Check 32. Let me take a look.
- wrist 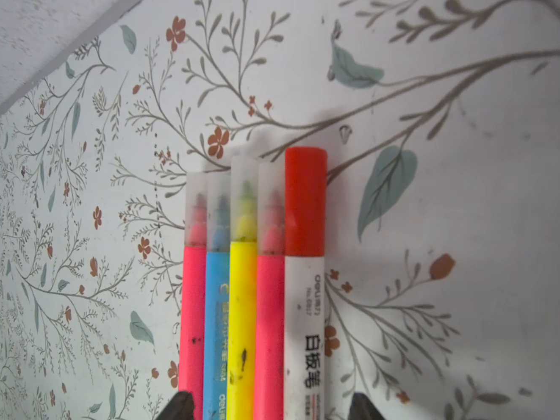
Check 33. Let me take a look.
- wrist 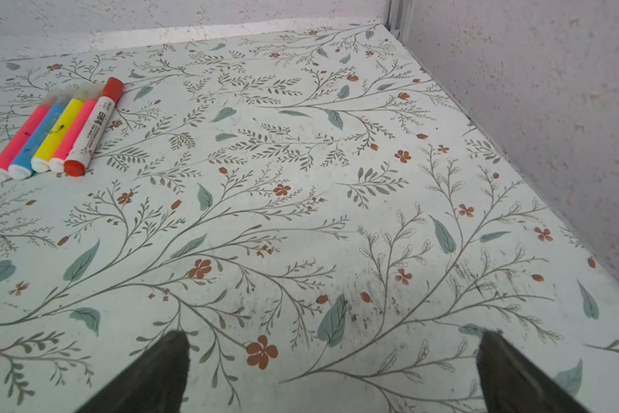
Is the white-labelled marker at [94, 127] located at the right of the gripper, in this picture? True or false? False
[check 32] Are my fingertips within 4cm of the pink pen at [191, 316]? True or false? False
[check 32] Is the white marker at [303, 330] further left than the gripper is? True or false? False
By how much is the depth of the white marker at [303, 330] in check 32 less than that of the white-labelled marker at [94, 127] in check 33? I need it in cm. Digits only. 20.1
